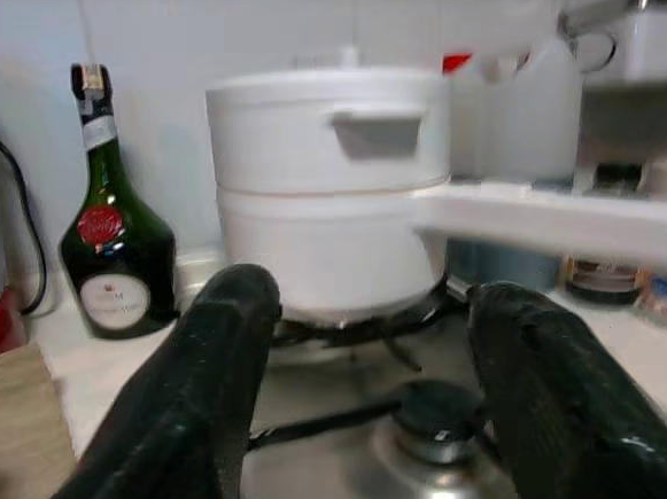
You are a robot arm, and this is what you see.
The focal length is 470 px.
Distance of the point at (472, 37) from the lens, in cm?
The camera sees the point at (472, 37) at a depth of 55.2 centimetres.
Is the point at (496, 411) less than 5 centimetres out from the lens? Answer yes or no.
No.
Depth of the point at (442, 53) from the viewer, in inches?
From where the picture was taken, the point at (442, 53) is about 21.5 inches away.
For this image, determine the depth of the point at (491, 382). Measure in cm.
The point at (491, 382) is at a depth of 8.6 centimetres.
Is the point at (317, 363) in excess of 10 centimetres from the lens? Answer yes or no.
Yes.
